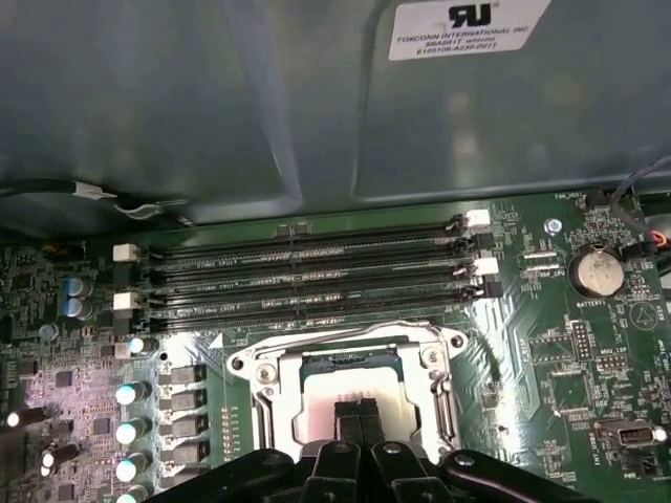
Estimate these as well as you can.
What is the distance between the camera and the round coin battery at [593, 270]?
~180 mm
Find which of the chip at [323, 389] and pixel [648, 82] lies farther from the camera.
the chip at [323, 389]
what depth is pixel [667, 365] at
~178 mm
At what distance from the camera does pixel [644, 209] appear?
~206 mm
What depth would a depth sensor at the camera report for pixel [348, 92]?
~103 mm
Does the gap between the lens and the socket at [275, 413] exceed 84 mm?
yep
